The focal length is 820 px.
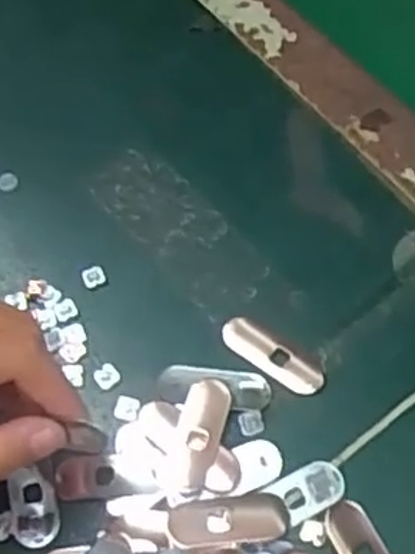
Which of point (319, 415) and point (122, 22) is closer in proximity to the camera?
point (319, 415)

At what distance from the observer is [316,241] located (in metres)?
0.407

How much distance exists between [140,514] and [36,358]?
97 mm

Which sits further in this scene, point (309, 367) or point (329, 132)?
point (329, 132)

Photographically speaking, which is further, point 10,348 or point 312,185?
point 312,185

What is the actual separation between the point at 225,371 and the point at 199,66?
181mm

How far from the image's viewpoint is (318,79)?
17.75 inches

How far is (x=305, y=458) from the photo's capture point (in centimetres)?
35.8

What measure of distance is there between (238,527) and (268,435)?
4.0 cm

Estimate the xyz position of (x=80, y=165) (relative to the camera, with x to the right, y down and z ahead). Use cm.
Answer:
(-6.7, -6.0, 43.6)

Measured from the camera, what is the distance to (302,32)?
46.8cm

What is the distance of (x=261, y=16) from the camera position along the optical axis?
47.3 cm

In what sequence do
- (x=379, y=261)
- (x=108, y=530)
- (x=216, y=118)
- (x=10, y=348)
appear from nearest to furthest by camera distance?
(x=10, y=348) → (x=108, y=530) → (x=379, y=261) → (x=216, y=118)

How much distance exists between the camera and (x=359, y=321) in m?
0.386

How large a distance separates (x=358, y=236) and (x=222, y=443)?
12.2 centimetres

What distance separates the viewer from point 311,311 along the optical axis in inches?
15.40

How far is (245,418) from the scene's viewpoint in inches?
14.37

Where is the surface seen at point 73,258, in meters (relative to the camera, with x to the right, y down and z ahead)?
(-0.066, -0.009, 0.407)

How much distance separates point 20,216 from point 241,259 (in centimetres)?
11.6

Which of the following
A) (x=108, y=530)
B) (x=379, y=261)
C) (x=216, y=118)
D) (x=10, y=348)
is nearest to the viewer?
(x=10, y=348)

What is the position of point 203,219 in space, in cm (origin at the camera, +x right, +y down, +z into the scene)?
(-0.2, -2.9, 41.5)

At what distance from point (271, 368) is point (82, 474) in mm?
94

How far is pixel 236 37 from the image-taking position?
0.467 metres
